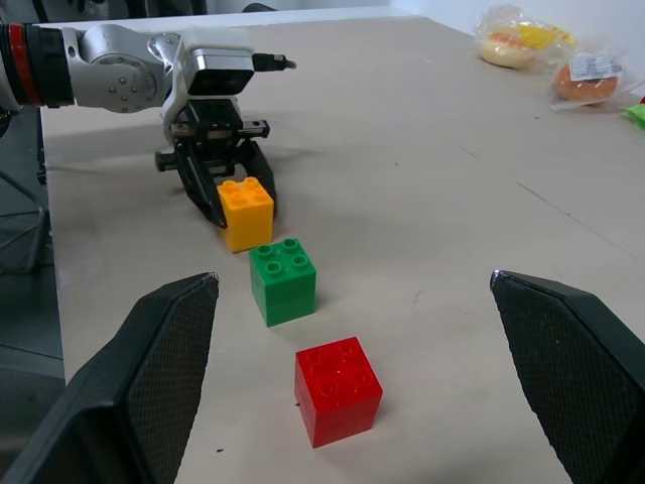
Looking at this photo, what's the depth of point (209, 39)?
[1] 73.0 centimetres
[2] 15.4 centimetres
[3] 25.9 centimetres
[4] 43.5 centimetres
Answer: 3
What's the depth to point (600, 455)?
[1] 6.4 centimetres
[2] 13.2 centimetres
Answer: 1
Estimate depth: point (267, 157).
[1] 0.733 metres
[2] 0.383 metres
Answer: 2
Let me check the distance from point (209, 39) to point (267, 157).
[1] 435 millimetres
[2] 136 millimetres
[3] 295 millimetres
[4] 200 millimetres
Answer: 2
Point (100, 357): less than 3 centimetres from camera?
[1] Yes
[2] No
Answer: 2
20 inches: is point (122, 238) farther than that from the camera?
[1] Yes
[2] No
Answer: 2
